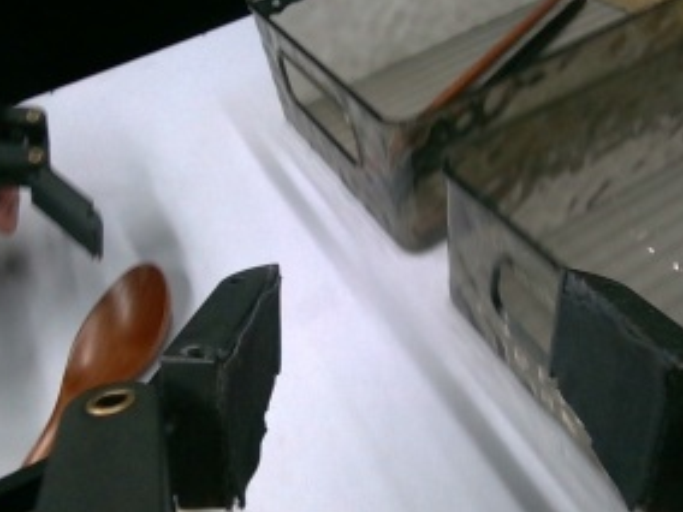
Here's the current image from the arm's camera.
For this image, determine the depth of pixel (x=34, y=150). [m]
About 0.234 m from the camera.

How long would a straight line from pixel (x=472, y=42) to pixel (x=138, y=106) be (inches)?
9.5 in or so.

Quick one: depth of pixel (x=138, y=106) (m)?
Roughly 0.382 m from the viewpoint.

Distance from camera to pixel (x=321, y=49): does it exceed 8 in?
Yes.

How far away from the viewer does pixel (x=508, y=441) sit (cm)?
Roughly 18.4 cm.

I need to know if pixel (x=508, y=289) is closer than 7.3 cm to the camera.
No.

